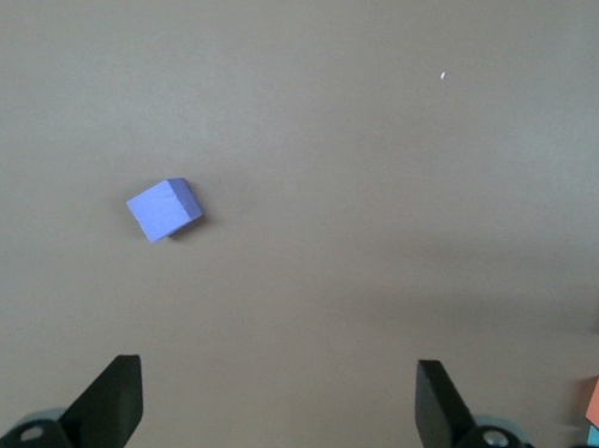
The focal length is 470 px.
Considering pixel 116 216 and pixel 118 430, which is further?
pixel 116 216

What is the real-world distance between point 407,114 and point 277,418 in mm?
454

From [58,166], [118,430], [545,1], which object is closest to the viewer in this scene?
[118,430]

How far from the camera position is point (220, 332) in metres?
0.651

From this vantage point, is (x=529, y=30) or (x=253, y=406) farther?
(x=253, y=406)

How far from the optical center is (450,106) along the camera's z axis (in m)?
0.598

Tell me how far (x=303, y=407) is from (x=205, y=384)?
0.141 metres

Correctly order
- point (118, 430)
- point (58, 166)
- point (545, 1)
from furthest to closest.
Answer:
1. point (58, 166)
2. point (545, 1)
3. point (118, 430)

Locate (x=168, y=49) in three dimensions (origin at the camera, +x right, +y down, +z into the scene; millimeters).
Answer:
(-172, -230, 608)

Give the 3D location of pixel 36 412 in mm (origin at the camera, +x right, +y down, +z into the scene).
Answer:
(-375, 270, 679)

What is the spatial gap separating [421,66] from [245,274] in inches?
14.20

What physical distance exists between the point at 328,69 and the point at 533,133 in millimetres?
281

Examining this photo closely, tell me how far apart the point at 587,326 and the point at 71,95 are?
30.04 inches

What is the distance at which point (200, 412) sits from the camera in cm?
66.7

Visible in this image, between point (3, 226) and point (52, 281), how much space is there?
10.2 centimetres

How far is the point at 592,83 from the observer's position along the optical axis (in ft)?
1.922

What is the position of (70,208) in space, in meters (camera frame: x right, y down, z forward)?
(-0.313, -0.022, 0.641)

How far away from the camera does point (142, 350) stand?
66.0cm

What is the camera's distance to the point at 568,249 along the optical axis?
0.613 m

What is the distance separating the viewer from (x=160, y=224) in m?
0.579

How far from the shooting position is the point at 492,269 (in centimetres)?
62.1

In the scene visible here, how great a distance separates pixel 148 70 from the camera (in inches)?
24.12

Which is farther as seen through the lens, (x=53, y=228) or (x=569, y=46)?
(x=53, y=228)
